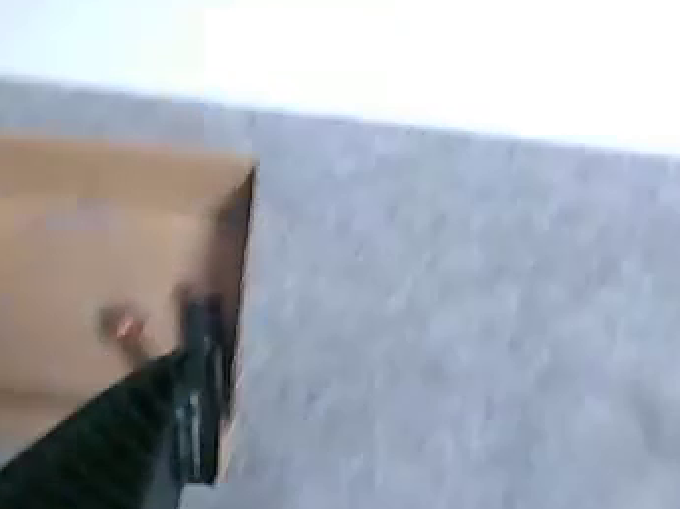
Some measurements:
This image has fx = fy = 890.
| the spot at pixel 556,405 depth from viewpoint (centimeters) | 43.2 |
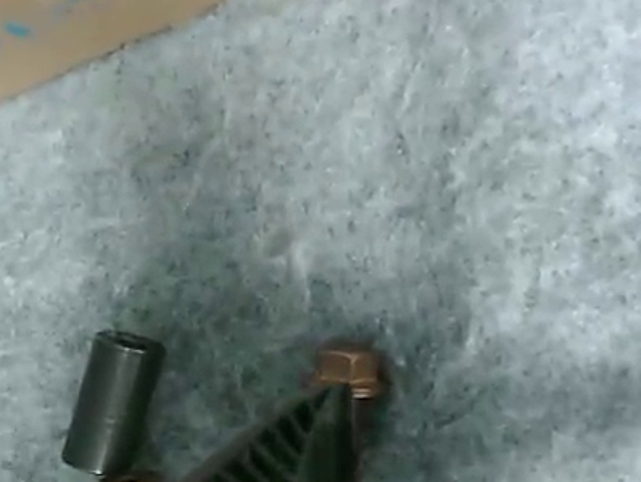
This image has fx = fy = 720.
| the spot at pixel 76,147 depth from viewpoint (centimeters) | 21.8 |
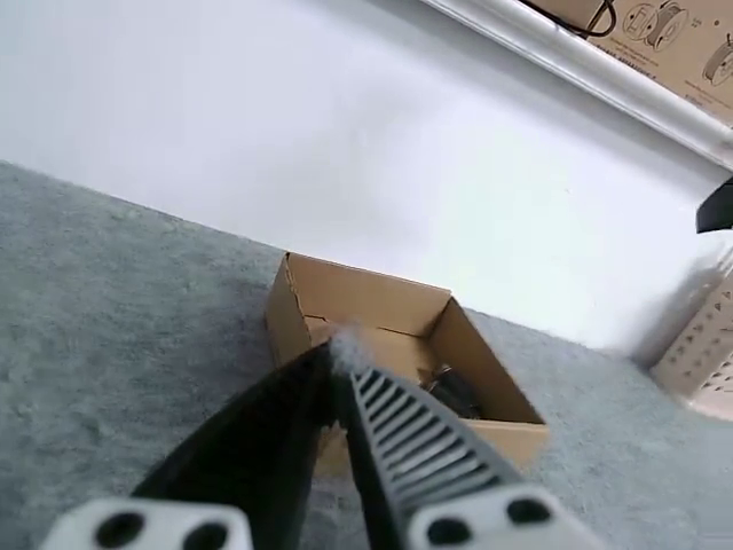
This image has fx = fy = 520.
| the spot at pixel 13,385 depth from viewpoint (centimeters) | 24.2 |
